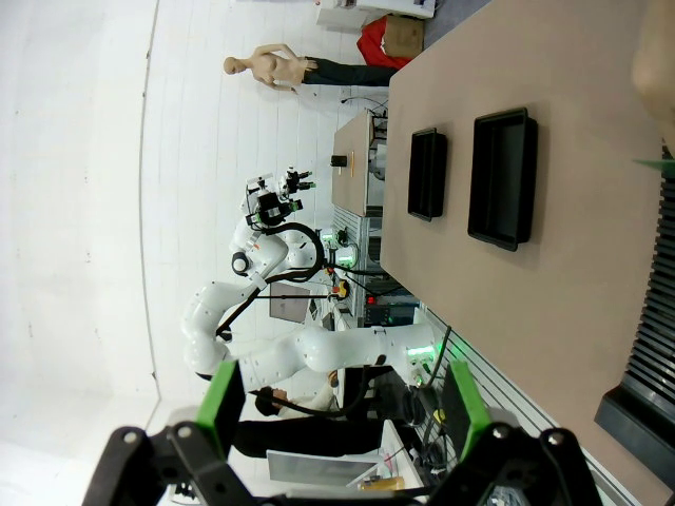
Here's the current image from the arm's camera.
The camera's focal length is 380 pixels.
Of point x=385, y=79 and point x=594, y=151, which sits deeper in the scene?
Point x=385, y=79

depth from camera for point x=140, y=350
3.22 m

Of point x=131, y=359 and point x=427, y=483, which is a longer way from the camera?
Point x=131, y=359

Which is the more distant of point x=53, y=197 and point x=177, y=390?
Point x=177, y=390

